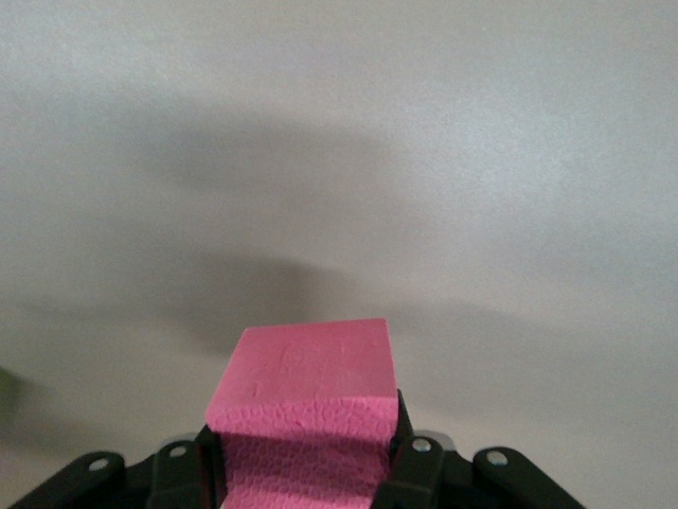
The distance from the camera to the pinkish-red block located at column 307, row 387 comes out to 0.12 metres.
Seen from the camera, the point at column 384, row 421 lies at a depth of 0.12 metres.
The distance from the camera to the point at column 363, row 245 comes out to 0.25 metres.
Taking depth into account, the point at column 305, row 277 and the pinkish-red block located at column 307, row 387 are 0.13 metres apart.
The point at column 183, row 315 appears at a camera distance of 0.27 metres.
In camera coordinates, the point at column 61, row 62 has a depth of 0.23 metres.
